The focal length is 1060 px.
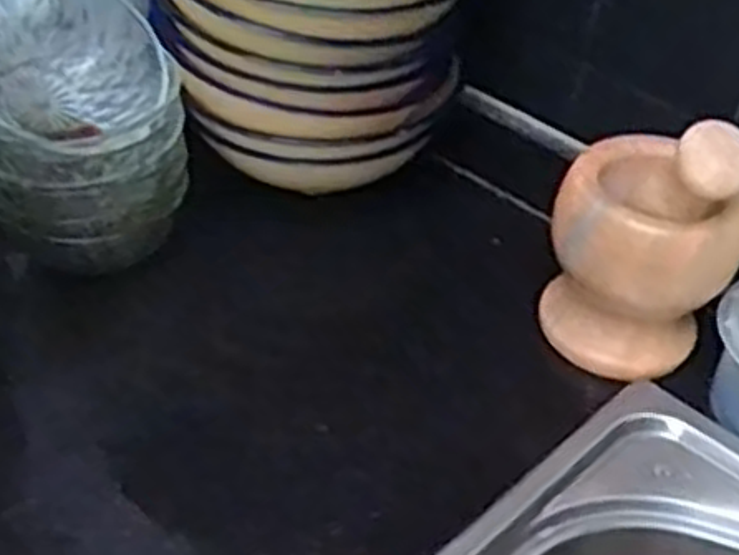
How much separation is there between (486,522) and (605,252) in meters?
0.156

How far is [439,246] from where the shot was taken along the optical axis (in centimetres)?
71.6

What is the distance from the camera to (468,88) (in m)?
0.710

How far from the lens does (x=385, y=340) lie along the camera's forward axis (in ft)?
2.160

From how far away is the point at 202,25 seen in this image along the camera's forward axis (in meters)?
0.593

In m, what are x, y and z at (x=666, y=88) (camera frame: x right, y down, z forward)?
(0.179, -0.113, 0.653)

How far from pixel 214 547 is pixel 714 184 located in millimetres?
302

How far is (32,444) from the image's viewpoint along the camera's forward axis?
0.555 metres

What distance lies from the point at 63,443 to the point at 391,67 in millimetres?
281

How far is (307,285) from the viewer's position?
68.7 centimetres

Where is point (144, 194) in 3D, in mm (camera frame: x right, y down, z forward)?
(-127, -46, 601)

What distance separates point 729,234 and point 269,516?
28.0 cm

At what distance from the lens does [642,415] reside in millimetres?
580

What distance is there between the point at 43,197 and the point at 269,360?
0.515 feet

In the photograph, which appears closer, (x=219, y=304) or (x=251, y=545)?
(x=251, y=545)

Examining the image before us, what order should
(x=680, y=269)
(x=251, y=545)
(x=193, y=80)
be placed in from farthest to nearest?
(x=193, y=80) > (x=680, y=269) > (x=251, y=545)

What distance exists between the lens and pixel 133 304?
64.0 centimetres

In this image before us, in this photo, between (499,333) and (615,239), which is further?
(499,333)

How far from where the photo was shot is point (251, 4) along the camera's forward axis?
0.575 m

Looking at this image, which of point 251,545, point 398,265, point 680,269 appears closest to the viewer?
point 251,545

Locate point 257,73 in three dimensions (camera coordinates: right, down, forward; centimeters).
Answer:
(-6.3, -11.4, 60.8)

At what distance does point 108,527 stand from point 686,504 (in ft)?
0.976

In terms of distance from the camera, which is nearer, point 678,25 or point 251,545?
point 251,545
